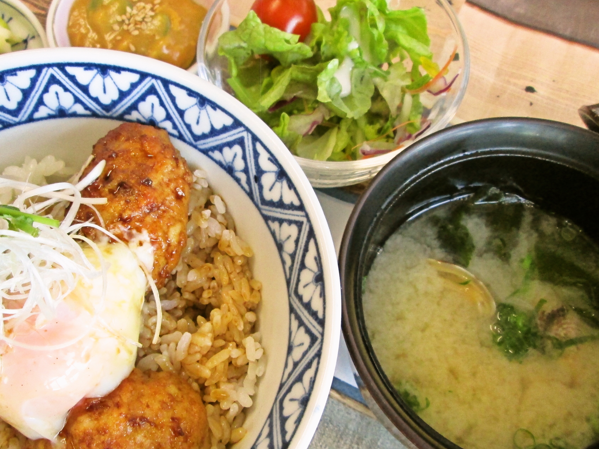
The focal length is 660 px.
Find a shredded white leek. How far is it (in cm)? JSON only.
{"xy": [27, 273], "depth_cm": 18.9}
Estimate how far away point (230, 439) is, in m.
0.201
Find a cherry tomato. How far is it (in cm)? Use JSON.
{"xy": [286, 9], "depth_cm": 28.3}
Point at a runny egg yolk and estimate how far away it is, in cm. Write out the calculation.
Pixel: (75, 363)
Edges: (5, 420), (140, 269)
Size in the image = sqrt((140 - 5)^2 + (420 - 269)^2) = 203 px
Physical size ≈ 5.9 cm
Depth = focal length * physical size / size in the image = 660 * 5.9 / 203 = 19.2 cm
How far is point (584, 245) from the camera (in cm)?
25.3
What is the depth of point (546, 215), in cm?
25.8
